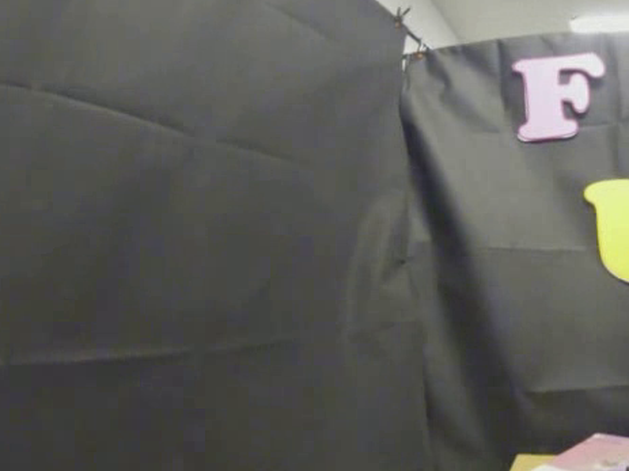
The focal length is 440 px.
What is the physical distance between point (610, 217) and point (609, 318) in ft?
1.035

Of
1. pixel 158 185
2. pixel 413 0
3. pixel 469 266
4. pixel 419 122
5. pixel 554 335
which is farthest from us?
pixel 413 0

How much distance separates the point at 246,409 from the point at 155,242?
360 millimetres

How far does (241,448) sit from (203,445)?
8.3 cm

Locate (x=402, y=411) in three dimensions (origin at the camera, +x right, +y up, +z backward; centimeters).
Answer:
(19.4, -51.6, -102.8)

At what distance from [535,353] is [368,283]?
1.568ft

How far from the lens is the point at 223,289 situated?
777 mm

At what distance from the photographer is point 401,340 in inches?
43.34

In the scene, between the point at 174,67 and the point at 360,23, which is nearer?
the point at 174,67

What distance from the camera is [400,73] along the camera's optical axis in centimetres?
140.7

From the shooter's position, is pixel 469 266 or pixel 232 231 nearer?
pixel 232 231

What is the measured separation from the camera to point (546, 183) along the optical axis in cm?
107.4

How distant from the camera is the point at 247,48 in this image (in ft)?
2.892

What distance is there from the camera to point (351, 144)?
1.136 metres

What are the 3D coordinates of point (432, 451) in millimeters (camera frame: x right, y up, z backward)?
(278, -697, -1068)

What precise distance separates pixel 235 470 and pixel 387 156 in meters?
1.004

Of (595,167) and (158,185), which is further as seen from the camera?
(595,167)

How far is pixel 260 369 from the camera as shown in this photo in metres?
0.793

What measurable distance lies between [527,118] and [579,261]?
1.790 ft

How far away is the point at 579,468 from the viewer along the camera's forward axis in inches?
20.09

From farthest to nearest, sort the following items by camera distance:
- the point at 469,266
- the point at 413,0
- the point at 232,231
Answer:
the point at 413,0 → the point at 469,266 → the point at 232,231

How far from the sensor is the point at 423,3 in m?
2.690

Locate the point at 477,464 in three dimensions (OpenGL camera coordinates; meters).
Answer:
(0.387, -0.732, -0.994)
